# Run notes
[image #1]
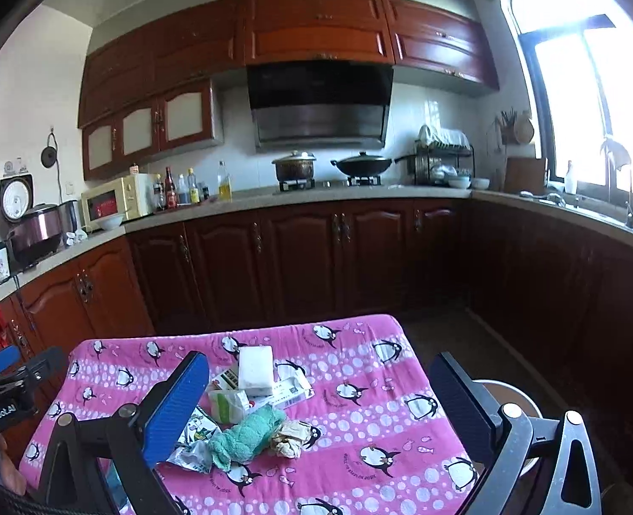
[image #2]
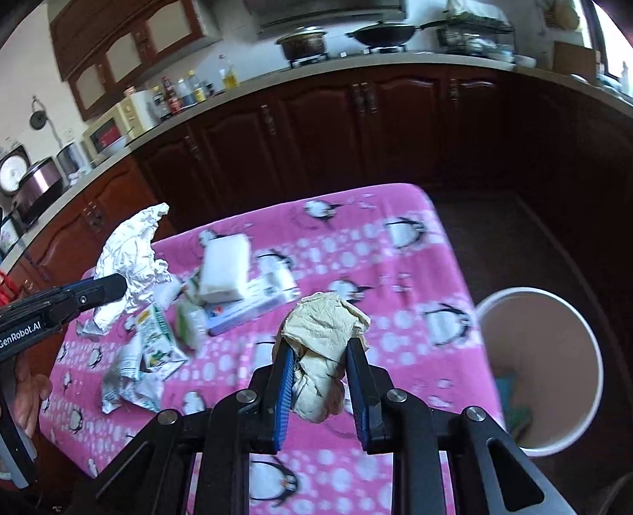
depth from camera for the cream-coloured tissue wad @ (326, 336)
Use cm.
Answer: 11
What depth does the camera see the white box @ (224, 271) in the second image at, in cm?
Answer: 32
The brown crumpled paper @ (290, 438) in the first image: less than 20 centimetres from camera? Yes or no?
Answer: No
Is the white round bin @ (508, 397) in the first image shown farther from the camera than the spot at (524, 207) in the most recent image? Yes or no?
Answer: No
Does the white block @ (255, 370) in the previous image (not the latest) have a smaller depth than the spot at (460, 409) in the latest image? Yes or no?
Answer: No
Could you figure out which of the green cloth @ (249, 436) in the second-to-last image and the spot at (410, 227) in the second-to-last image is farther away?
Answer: spot at (410, 227) in the second-to-last image
